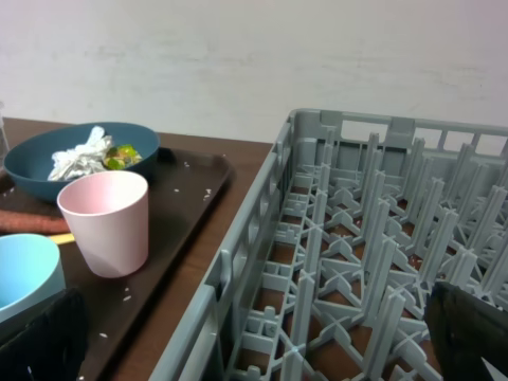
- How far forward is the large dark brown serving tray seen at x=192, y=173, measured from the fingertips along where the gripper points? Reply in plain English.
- Along the tool axis, the large dark brown serving tray sits beyond the tool tip by 408 mm.
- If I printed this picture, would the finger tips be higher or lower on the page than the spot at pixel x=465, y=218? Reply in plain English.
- In the picture, the finger tips appear lower than the spot at pixel x=465, y=218.
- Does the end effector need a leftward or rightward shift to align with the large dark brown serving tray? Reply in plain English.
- Relative to my fingers, the large dark brown serving tray is on my left.
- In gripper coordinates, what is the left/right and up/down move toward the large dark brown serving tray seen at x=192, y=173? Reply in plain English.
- The sideways and vertical offset from the gripper's axis to the large dark brown serving tray seen at x=192, y=173 is 91 mm left and 122 mm down.
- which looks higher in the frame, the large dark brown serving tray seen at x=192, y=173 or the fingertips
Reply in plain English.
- In the frame, the large dark brown serving tray seen at x=192, y=173 appears higher than the fingertips.
